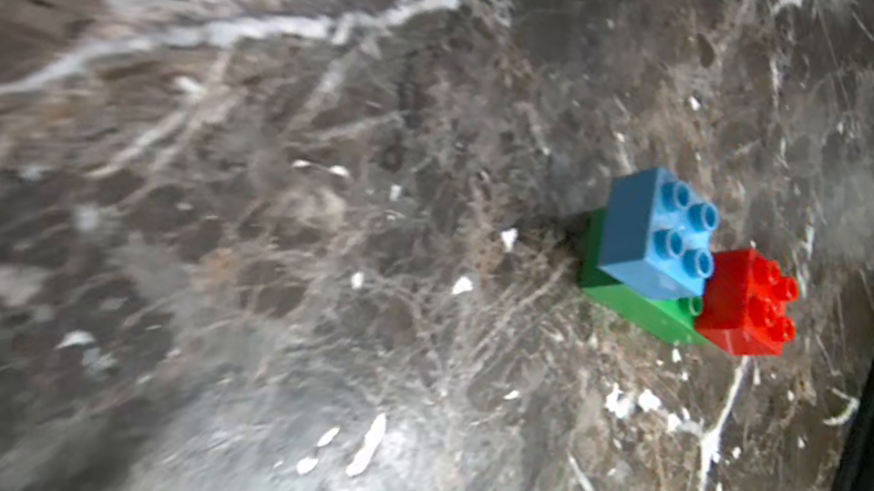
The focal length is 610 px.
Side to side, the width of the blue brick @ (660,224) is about 3.7 cm.
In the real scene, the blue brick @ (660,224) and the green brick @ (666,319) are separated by 5.3 cm, point to point.
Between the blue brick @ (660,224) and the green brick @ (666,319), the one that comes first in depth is the blue brick.
